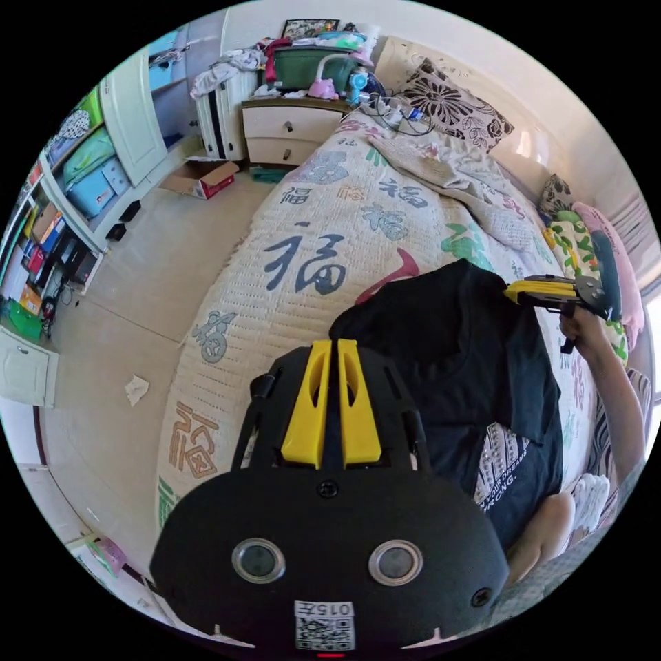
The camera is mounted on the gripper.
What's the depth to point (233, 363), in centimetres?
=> Somewhere near 21.6 cm.
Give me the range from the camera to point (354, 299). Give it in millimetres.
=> It's about 257 mm away.
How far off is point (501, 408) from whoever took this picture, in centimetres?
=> Point (501, 408) sits about 22.8 cm away.
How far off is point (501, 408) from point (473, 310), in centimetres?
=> Estimated: 16.7 cm.
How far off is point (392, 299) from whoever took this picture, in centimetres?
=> Around 25.2 cm.
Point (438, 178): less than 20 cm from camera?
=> No
